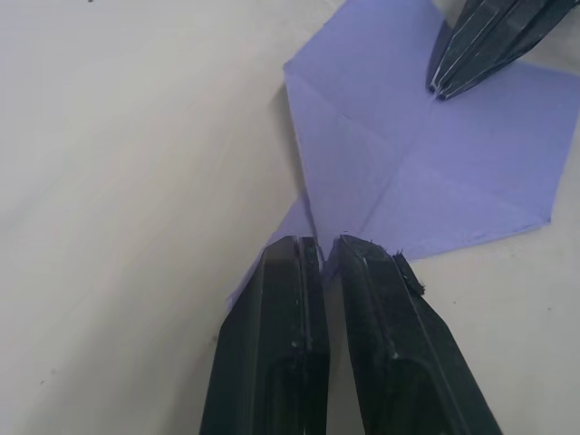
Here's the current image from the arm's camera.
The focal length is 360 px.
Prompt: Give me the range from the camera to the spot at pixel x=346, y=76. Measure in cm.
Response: 12.3 cm

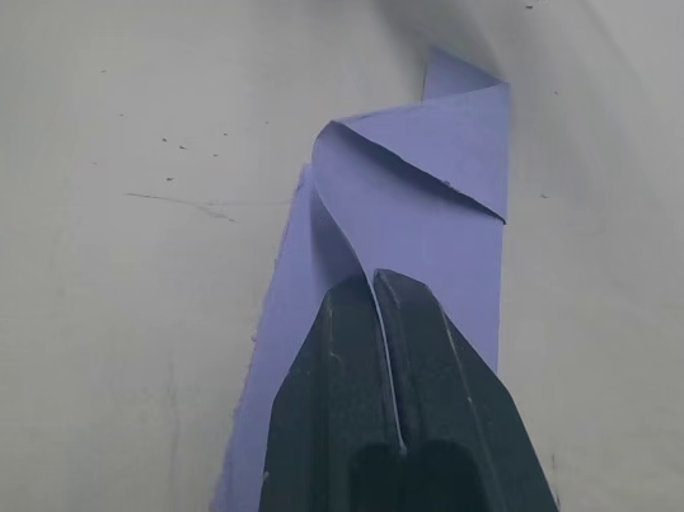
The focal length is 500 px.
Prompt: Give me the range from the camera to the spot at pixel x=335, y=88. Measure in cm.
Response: 14.9 cm

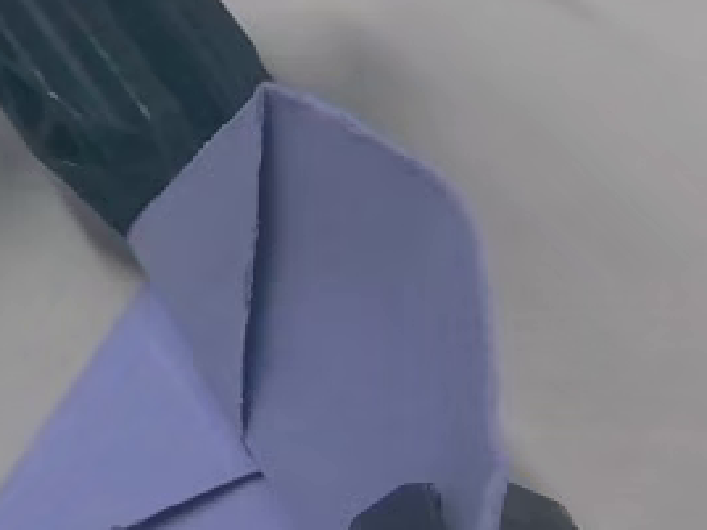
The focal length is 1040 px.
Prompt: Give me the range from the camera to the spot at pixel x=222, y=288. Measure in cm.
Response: 14.8 cm

